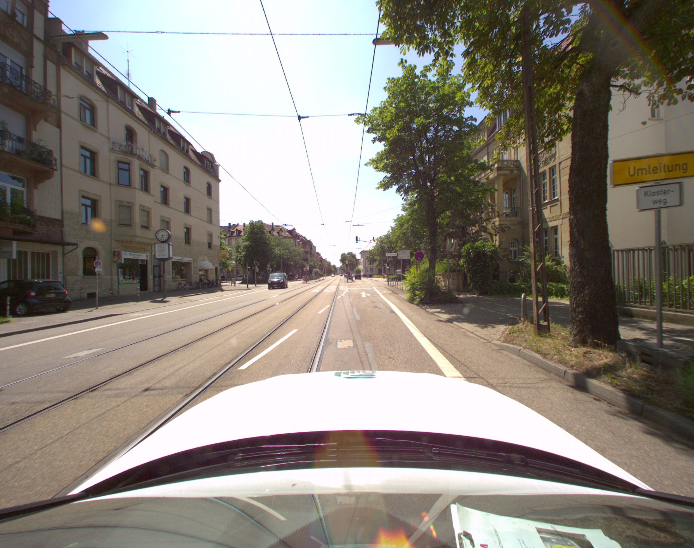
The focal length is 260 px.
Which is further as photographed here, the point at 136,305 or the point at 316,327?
the point at 136,305

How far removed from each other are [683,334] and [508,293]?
969 centimetres

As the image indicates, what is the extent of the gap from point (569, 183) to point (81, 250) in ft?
84.3

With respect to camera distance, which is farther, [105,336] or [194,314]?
[194,314]

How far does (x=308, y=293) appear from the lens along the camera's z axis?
68.4 feet

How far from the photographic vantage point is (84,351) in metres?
5.65

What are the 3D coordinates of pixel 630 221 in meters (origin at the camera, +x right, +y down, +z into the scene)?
(17.26, -3.10, 16.10)

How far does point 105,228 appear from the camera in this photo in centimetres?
1936

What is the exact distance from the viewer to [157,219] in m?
24.9

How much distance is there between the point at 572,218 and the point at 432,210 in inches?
363

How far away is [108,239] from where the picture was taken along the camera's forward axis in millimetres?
19637

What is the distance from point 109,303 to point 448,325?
770 inches

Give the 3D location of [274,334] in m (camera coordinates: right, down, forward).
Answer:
(-1.96, 1.56, 6.57)

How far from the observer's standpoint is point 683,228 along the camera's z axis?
1542cm

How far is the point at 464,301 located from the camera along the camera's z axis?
506 inches

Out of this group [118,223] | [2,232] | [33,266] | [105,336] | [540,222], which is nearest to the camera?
[540,222]

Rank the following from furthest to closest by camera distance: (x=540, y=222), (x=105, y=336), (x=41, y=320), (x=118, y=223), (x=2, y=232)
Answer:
(x=118, y=223)
(x=2, y=232)
(x=41, y=320)
(x=105, y=336)
(x=540, y=222)

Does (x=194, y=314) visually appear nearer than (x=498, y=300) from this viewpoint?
Yes

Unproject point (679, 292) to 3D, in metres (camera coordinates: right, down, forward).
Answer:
(8.34, 0.50, 6.61)

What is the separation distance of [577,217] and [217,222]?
40.5 m

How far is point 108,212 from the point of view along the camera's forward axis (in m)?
19.7

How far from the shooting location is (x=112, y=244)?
19768 millimetres

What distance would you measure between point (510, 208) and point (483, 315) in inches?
675
